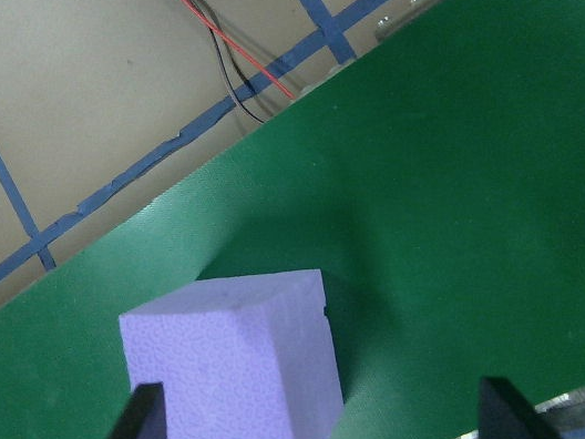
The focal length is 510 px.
[request] Find the block. Give the pixel, then the depth in centimeters. Answer in JSON.
[reply] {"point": [234, 373], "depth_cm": 17.4}
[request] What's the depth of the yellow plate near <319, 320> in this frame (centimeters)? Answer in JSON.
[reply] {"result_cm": null}
